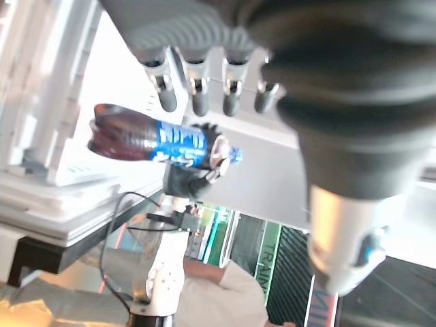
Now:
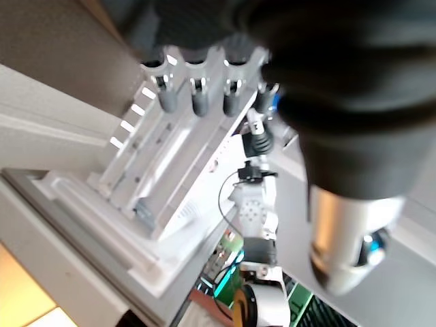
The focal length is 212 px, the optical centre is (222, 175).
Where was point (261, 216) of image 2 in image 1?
hidden
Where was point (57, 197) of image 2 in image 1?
out of view
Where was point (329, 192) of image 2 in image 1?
on the gripper
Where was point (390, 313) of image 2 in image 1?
hidden
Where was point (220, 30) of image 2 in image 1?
on the gripper
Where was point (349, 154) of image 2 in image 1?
on the gripper
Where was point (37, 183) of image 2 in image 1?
out of view
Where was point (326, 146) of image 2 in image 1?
on the gripper
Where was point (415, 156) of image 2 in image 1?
on the gripper
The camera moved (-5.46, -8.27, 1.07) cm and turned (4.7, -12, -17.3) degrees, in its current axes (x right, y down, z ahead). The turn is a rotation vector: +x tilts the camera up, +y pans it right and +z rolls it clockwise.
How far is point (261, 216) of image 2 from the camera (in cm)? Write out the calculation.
Same point in image 1: hidden, so can't triangulate
Depth by eye: about 36.6 cm
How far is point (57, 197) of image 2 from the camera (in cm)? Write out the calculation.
Same point in image 1: out of view, so can't triangulate
Depth by eye: about 25.9 cm
